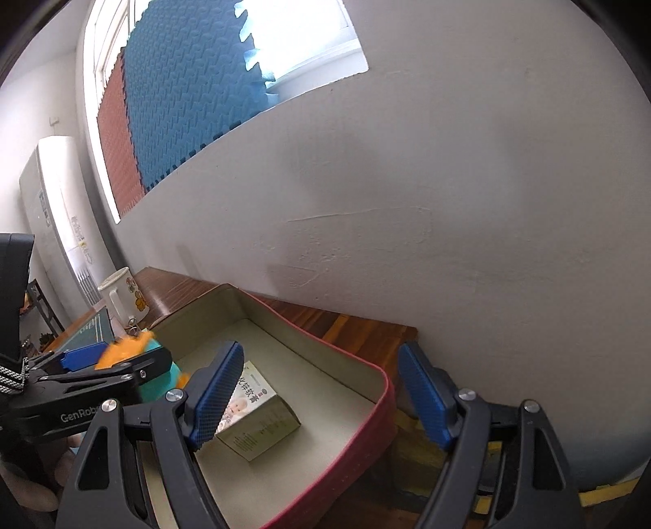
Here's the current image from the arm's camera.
1. Is the surface at (323, 223) further back in the scene than the surface at (181, 444)?
1: Yes 2: No
1
2. What's the distance from my viewpoint to the surface at (331, 398)?
1: 8 centimeters 2: 18 centimeters
2
3. Depth of the surface at (500, 325) from the viewer?
1: 16 centimeters 2: 23 centimeters
1
